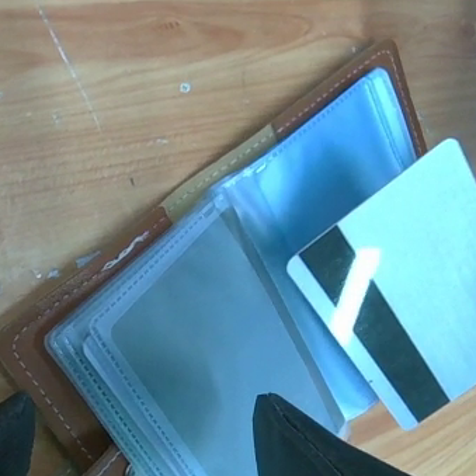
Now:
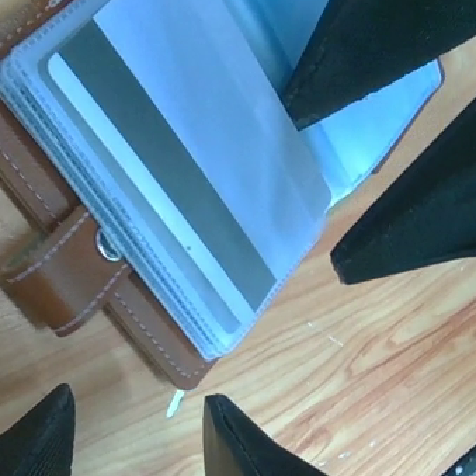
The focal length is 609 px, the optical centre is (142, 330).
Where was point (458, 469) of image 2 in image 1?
out of view
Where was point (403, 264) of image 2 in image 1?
moved
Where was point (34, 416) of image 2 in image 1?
on the gripper
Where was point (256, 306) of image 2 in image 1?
out of view
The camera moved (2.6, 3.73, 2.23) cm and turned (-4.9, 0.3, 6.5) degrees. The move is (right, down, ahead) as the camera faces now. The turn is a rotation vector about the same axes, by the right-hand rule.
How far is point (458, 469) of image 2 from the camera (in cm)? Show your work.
Match in image 1: out of view, so can't triangulate
Estimated depth ≈ 27.5 cm
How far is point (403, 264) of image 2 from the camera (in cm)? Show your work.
Match in image 1: it moved, so can't triangulate
Estimated depth ≈ 14.3 cm
